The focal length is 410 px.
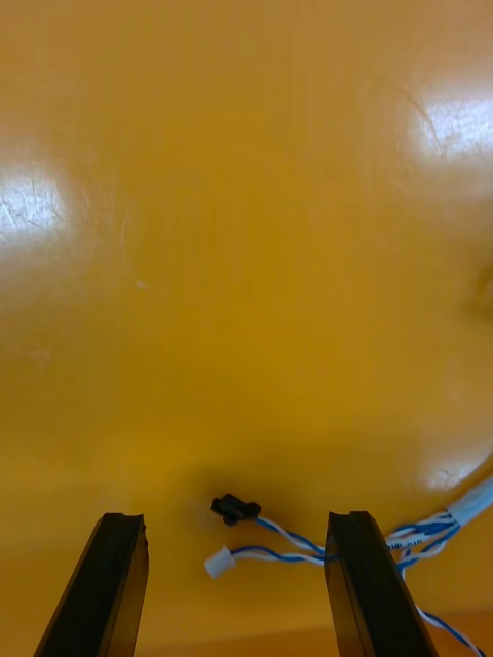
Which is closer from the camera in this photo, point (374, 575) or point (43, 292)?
point (374, 575)

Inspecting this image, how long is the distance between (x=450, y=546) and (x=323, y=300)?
0.292ft

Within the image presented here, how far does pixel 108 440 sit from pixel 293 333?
0.204 ft

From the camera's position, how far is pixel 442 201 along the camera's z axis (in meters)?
0.10

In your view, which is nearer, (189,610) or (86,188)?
(86,188)

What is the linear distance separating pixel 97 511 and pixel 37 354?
0.05m

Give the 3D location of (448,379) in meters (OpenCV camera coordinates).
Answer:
(0.059, 0.014, 0.112)

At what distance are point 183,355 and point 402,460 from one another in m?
0.07

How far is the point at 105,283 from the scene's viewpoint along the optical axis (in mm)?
108

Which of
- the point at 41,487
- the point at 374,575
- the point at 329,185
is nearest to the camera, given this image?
the point at 374,575

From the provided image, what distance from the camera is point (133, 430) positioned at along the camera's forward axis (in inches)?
4.63

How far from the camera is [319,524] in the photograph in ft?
0.41

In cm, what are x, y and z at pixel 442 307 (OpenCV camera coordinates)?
(5.5, -0.6, 10.8)

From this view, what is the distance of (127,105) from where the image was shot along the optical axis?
0.10m

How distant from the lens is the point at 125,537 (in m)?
0.09

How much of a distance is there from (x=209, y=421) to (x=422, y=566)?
83mm

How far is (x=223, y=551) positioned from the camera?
0.406 ft

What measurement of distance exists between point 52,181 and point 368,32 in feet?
0.28

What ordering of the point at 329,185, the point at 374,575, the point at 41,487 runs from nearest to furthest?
1. the point at 374,575
2. the point at 329,185
3. the point at 41,487

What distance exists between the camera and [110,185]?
103 millimetres

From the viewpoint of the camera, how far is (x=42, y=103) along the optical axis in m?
0.10

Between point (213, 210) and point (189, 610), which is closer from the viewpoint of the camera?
point (213, 210)

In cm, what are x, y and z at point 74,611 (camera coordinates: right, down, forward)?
(-3.0, 5.2, 7.4)
